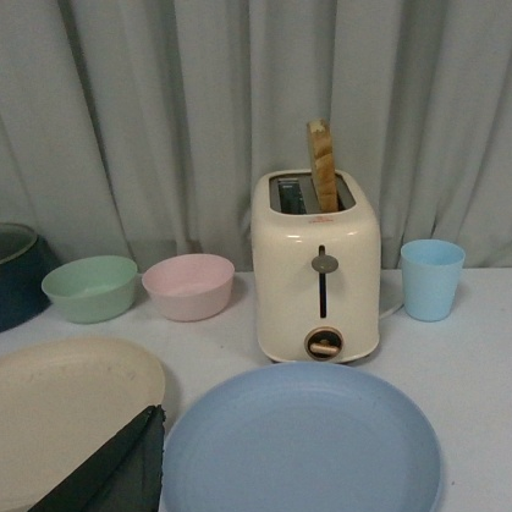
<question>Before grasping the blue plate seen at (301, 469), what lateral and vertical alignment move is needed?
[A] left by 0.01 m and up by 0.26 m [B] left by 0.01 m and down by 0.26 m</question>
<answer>B</answer>
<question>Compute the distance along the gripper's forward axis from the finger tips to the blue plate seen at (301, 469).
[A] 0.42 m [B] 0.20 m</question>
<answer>B</answer>
